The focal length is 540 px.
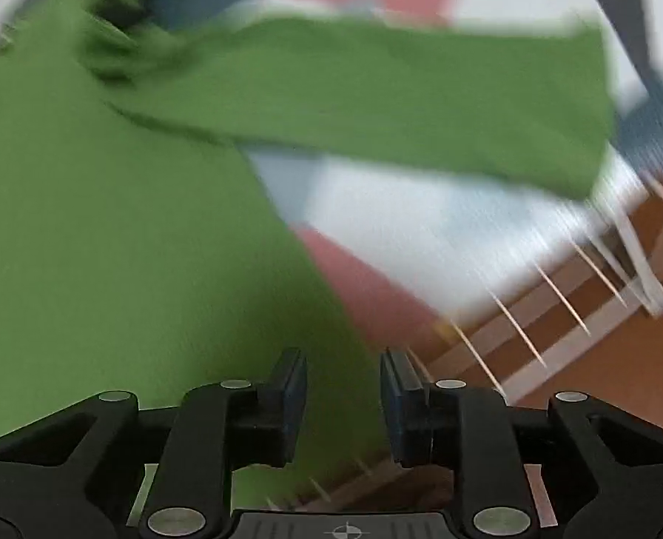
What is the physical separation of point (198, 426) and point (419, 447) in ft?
0.129

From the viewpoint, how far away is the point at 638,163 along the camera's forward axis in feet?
0.644

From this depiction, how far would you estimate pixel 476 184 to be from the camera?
0.218 m

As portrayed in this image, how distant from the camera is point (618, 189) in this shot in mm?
196

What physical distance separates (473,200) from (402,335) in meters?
0.061

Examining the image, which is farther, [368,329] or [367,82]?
[367,82]

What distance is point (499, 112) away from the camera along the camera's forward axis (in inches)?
8.85

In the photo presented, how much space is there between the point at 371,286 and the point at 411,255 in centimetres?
2.0

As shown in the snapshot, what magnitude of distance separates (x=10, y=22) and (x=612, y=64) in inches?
21.32

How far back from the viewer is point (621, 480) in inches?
2.50

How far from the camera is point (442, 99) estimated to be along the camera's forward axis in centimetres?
23.6

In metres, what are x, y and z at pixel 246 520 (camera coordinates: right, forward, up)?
(-0.010, 0.062, -0.030)

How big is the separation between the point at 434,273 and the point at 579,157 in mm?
76

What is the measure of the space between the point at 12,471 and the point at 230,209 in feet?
0.642

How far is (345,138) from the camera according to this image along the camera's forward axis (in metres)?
0.245

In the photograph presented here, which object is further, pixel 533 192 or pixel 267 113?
pixel 267 113

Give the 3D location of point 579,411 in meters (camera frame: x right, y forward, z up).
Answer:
(0.041, 0.085, -0.024)

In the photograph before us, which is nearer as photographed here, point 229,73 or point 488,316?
point 488,316

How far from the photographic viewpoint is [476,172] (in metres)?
0.220

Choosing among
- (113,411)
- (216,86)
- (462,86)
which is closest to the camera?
(113,411)

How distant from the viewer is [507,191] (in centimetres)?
21.3

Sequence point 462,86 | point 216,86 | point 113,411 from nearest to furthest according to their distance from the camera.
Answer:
point 113,411, point 462,86, point 216,86

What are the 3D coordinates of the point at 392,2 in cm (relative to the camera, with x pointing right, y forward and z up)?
(3.3, 27.4, 14.2)
